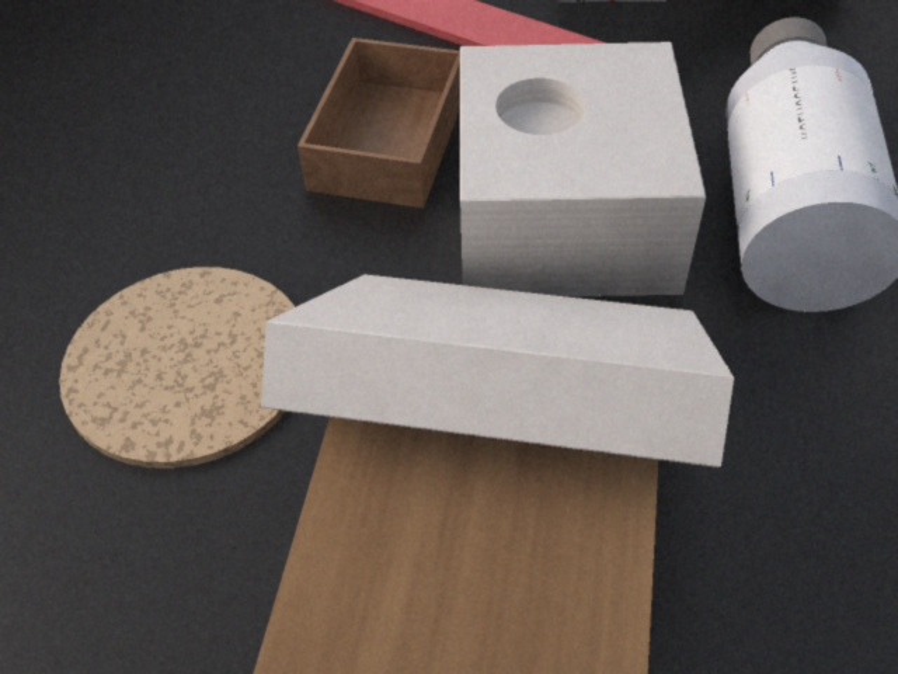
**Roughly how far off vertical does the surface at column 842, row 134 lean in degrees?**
~83 deg.

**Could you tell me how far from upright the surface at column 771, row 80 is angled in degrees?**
~53 deg.

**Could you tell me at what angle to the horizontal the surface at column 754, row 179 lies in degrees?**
~63 deg.

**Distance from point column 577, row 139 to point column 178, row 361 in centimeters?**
~16 centimetres.

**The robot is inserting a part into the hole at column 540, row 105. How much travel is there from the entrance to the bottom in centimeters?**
~1 centimetre.

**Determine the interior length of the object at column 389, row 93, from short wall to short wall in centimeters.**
~7 centimetres.

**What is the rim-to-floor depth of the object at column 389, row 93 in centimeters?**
~2 centimetres.

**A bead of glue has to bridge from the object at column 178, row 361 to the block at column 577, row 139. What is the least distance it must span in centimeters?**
~6 centimetres.

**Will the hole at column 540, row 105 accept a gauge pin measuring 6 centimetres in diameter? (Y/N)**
N.

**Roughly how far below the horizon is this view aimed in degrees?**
~51 deg.

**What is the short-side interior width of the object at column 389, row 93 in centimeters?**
~5 centimetres.

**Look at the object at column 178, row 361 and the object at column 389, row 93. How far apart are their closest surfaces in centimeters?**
~5 centimetres.

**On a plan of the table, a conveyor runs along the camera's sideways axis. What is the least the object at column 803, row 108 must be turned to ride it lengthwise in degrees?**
~84 deg.

